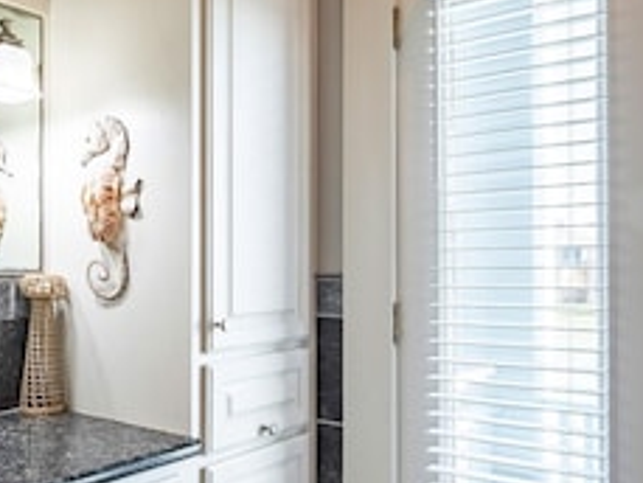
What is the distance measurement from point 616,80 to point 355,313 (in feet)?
2.68

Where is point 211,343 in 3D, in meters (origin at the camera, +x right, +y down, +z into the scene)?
(-0.28, 0.25, 1.67)

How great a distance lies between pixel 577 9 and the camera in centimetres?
179

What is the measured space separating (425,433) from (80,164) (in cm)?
114

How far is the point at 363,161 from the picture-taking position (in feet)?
6.51

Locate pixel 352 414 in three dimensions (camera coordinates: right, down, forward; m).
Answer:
(0.06, 0.47, 1.98)

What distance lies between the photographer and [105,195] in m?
1.73

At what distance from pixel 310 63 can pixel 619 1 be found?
0.75m

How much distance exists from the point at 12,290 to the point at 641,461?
154 centimetres

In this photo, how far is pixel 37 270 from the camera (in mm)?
1827

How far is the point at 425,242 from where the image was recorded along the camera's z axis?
76.1 inches

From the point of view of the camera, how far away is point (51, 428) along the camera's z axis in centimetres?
161

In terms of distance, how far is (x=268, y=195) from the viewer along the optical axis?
1.88 meters

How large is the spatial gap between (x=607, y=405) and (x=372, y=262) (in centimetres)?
63

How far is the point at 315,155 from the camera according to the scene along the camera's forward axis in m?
2.09

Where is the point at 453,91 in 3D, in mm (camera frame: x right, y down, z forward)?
(302, -373, 1900)

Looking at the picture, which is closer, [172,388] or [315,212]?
[172,388]

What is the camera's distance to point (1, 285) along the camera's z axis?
1.74 meters

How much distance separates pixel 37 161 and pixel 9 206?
0.15m
